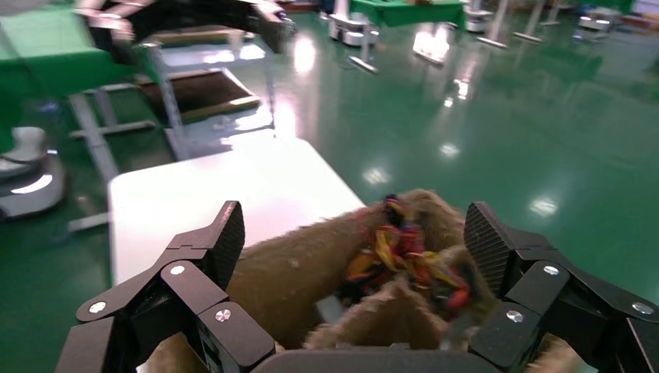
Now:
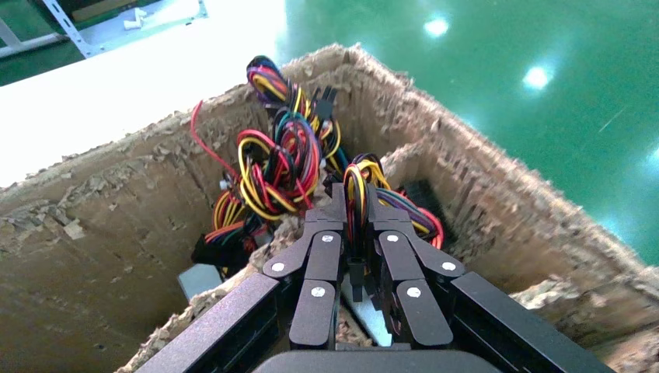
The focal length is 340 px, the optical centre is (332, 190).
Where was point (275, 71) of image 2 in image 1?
[398, 201]
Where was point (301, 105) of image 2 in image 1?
[410, 218]
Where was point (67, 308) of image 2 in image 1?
[262, 309]
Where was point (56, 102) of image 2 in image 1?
[188, 183]
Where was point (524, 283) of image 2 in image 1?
hidden
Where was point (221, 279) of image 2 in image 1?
[342, 308]
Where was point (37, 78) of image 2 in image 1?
[175, 164]
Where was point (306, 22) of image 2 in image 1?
[345, 138]
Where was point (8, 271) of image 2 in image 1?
[260, 279]
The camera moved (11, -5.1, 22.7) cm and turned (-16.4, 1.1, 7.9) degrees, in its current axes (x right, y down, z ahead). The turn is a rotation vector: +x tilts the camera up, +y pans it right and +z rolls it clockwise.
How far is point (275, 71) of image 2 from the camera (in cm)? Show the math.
Same point in image 1: (398, 201)
Lens distortion: small
Without the rotation = (398, 201) rotated by (16.4, -1.1, -7.9) degrees = (388, 93)
Disparity in x = 388 - 275 = 113 px
Pixels from centre = 388 - 332 = 56 px
Depth = (focal length × move right - pixels from centre × move ahead) / disparity = (340 × 11 - 56 × 22.7) / 113 = (3740 - 1271.2) / 113 = 2468.8 / 113 = 21.8 cm
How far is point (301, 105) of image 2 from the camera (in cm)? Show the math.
Same point in image 1: (410, 218)
Lens distortion: small
Without the rotation = (410, 218) rotated by (16.4, -1.1, -7.9) degrees = (401, 109)
Disparity in x = 401 - 301 = 100 px
Pixels from centre = 401 - 332 = 69 px
Depth = (focal length × move right - pixels from centre × move ahead) / disparity = (340 × 11 - 69 × 22.7) / 100 = (3740 - 1566.3) / 100 = 2173.7 / 100 = 21.7 cm
